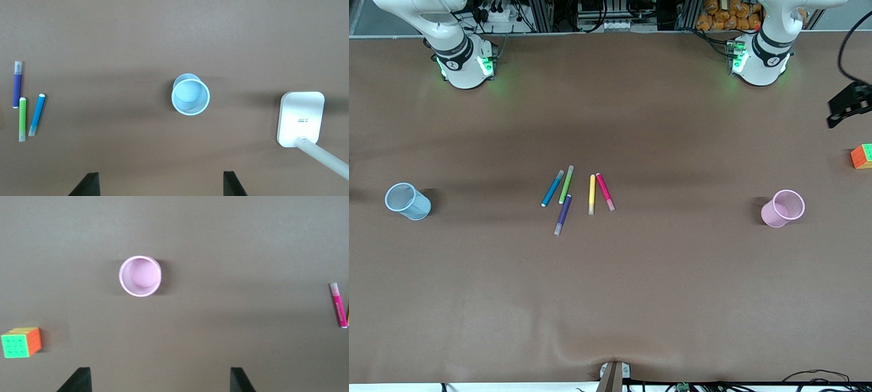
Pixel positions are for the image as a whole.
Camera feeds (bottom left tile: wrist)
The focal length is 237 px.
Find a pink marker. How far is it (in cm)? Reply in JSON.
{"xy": [338, 304], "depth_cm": 62.6}
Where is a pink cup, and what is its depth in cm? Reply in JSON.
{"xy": [141, 276], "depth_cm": 60.5}
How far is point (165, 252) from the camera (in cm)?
60.1
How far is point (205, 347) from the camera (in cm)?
64.9
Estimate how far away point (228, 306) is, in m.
0.630
